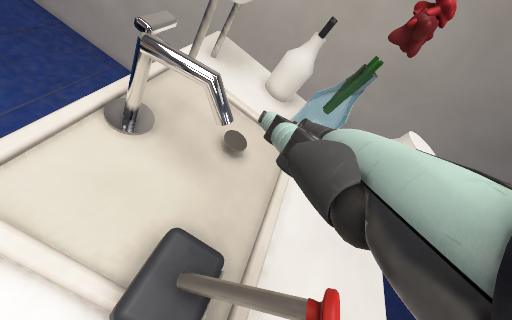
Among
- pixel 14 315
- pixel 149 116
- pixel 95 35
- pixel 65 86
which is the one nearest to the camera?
pixel 14 315

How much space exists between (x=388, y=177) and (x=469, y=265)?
0.027m

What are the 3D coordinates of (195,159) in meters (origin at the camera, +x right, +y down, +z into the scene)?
(-0.129, -0.001, 0.488)

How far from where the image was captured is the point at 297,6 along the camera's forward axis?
3.694 feet

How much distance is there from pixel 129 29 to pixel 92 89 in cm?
45.9

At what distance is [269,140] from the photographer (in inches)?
5.57

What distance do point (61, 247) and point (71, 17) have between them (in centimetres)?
196.0

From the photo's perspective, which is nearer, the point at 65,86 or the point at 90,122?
the point at 90,122

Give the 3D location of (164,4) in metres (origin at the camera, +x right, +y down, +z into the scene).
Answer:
(-0.530, -0.900, 1.320)

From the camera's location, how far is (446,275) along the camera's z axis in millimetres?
44

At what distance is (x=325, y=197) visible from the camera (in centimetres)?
8.0

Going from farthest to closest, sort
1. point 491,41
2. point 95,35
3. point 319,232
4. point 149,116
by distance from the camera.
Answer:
1. point 95,35
2. point 491,41
3. point 319,232
4. point 149,116

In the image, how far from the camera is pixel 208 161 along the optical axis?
1.651 ft

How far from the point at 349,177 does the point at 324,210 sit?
0.048 feet

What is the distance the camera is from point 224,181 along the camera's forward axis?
497mm

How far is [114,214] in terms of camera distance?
353mm

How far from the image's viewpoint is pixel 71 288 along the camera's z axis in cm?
27.7

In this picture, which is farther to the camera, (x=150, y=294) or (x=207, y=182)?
(x=207, y=182)

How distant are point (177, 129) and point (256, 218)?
0.857ft

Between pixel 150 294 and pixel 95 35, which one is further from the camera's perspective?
pixel 95 35

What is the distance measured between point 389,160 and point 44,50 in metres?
2.043

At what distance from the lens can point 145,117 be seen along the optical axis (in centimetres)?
46.9

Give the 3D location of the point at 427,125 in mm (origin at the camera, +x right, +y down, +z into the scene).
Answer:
(967, -194, 1285)
